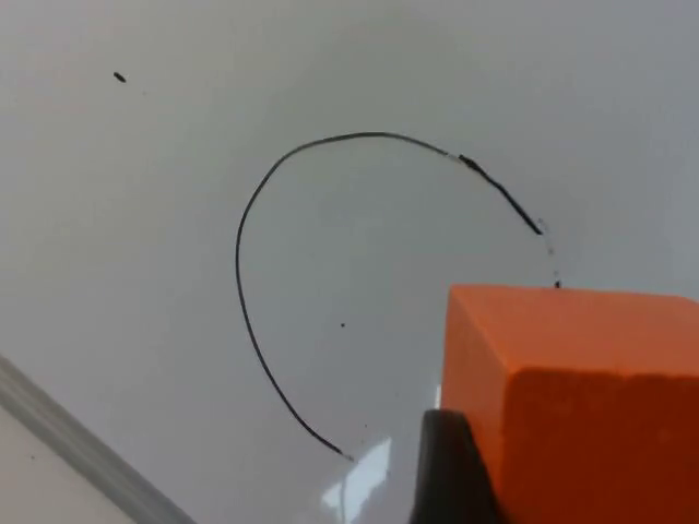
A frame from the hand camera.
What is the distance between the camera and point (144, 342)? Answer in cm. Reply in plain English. It's 27.9 cm away.
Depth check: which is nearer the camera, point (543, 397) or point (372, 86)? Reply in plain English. The closer one is point (543, 397).
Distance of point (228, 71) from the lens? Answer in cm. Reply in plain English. The camera is 27.6 cm from point (228, 71).
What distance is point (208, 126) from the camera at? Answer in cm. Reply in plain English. About 27.6 cm from the camera.
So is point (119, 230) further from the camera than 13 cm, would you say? yes
